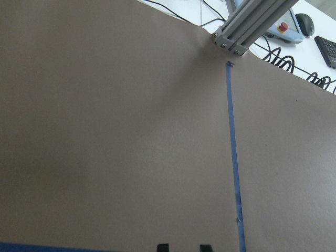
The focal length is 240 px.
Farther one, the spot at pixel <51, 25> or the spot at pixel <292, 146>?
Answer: Comparing how far the spot at pixel <51, 25> and the spot at pixel <292, 146> are from the camera, the farther is the spot at pixel <292, 146>.
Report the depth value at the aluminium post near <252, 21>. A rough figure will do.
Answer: The distance from the camera to the aluminium post near <252, 21> comes out to 17 in.
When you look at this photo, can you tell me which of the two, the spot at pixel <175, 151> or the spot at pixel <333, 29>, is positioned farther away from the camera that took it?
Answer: When the spot at pixel <175, 151> and the spot at pixel <333, 29> are compared by camera distance, the farther is the spot at pixel <333, 29>.
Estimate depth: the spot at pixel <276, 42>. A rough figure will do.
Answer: The camera sees the spot at pixel <276, 42> at a depth of 32 in.
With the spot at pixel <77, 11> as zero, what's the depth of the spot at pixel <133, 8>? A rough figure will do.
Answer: Along the optical axis, the spot at pixel <133, 8> is offset behind the spot at pixel <77, 11> by 2 in.
